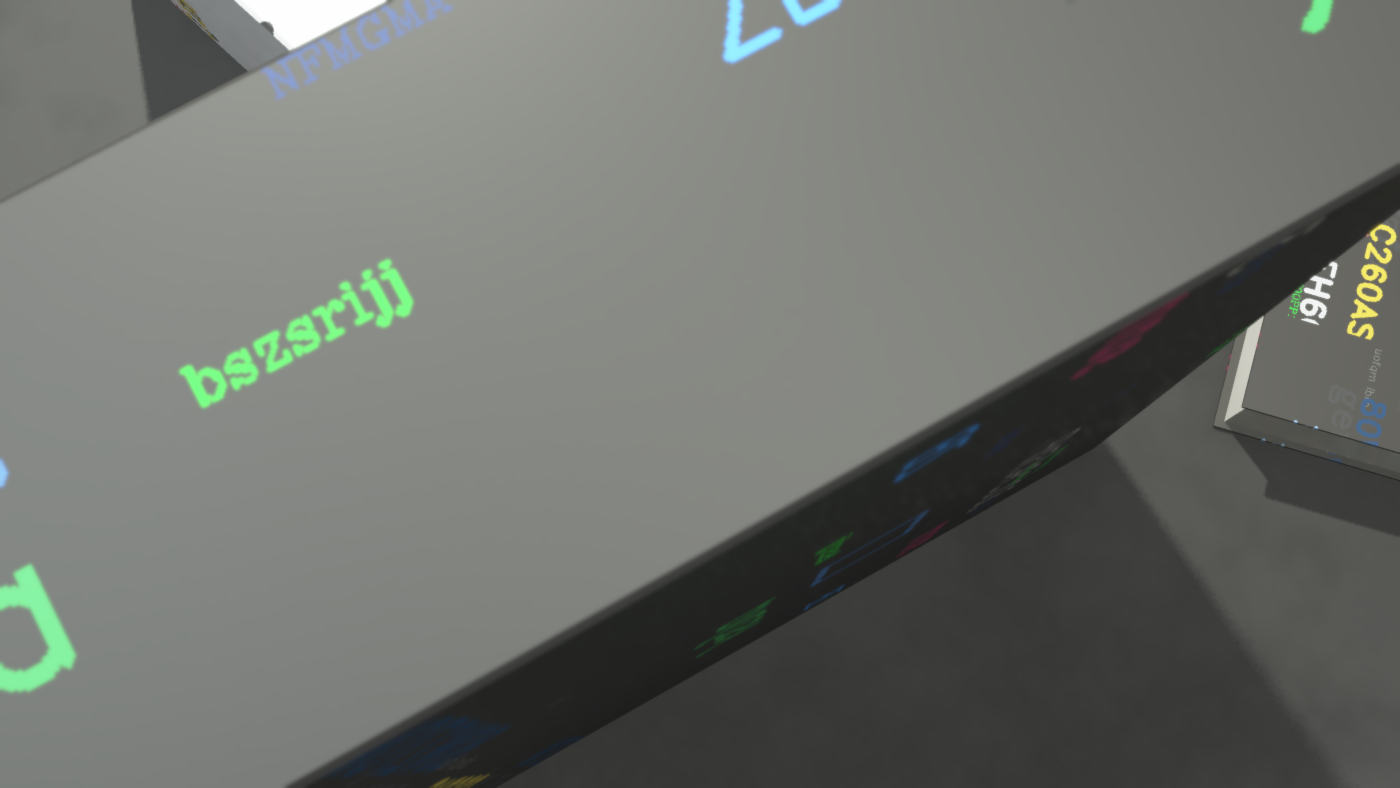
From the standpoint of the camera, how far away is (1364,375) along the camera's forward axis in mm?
362

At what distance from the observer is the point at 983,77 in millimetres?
172

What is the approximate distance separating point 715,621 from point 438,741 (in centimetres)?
6.6

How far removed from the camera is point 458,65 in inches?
6.78

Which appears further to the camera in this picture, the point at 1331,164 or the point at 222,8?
the point at 222,8

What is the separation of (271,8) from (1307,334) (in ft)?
0.695

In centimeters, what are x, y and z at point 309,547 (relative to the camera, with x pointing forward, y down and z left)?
(16.3, 1.4, 3.5)

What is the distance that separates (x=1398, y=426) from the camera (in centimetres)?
36.0

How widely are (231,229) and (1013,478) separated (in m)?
0.182

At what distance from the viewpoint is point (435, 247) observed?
0.169 meters

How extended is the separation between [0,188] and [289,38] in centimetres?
10.8

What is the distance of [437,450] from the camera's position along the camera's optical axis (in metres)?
0.165

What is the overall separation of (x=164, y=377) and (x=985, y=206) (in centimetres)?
7.8

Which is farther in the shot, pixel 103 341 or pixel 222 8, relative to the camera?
pixel 222 8

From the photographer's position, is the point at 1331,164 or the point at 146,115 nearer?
the point at 1331,164

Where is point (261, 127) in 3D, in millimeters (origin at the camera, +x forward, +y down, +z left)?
(171, -25, 42)

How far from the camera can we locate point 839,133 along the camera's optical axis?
17.1cm

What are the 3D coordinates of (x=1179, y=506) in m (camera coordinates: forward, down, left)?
(0.379, 0.024, -0.101)

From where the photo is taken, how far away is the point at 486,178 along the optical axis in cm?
17.0

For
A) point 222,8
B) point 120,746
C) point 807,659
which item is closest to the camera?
point 120,746

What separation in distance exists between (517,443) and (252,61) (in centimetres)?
23.7

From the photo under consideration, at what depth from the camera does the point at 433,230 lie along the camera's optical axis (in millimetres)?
169

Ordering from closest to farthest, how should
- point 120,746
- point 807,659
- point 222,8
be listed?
1. point 120,746
2. point 222,8
3. point 807,659
